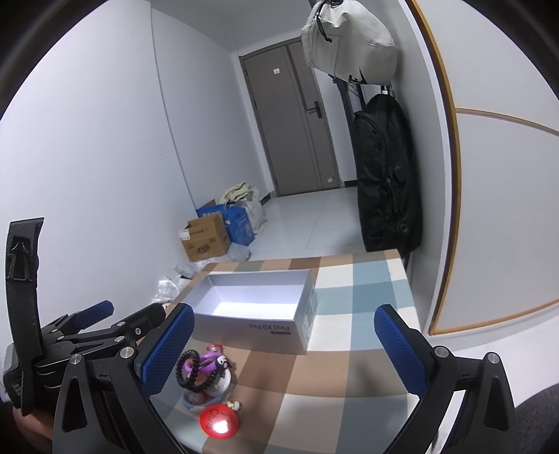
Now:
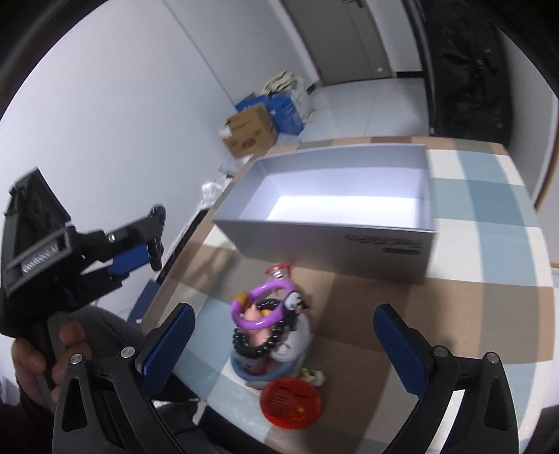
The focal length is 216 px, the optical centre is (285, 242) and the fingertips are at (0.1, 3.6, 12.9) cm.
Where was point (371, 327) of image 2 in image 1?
[271, 379]
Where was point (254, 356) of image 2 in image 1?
[195, 391]
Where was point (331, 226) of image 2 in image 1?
[243, 319]
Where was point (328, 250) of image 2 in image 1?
[243, 334]
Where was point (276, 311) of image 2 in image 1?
[211, 364]
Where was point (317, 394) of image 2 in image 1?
[235, 414]
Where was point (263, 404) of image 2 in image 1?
[202, 421]
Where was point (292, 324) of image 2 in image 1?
[221, 373]
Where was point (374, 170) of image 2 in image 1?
[278, 287]
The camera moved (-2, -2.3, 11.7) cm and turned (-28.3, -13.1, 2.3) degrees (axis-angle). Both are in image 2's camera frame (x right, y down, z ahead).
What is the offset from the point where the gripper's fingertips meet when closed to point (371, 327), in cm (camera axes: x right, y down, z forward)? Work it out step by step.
Same point in image 1: (271, 379)
Lens distortion: too large to triangulate
Depth ≈ 13.5 cm
Right of the camera ≈ 6.1 cm
Down from the camera ≈ 6.0 cm
Offset = (right, down, depth) - fingertips = (6.1, 6.0, 13.5) - (0.1, 3.6, 12.9) = (6.0, 2.4, 0.6) cm
Between the fingers? no
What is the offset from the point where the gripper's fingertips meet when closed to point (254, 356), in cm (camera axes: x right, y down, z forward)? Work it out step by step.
Same point in image 1: (195, 391)
Lens distortion: too large to triangulate
Depth ≈ 13.1 cm
Right of the camera ≈ -2.1 cm
Down from the camera ≈ 7.7 cm
Offset = (right, down, depth) - fingertips = (-2.1, 7.7, 13.1) - (0.1, 3.6, 12.9) = (-2.2, 4.1, 0.2) cm
Between the fingers? no
